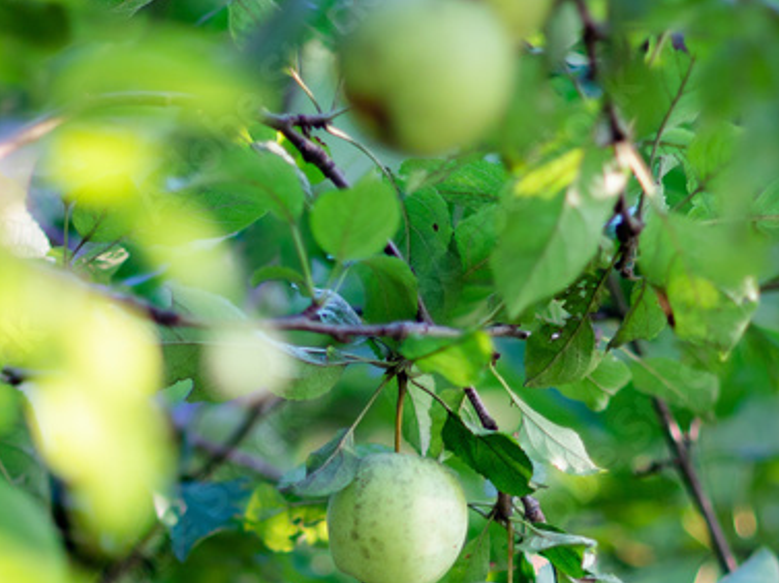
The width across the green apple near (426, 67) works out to 4.5 centimeters.
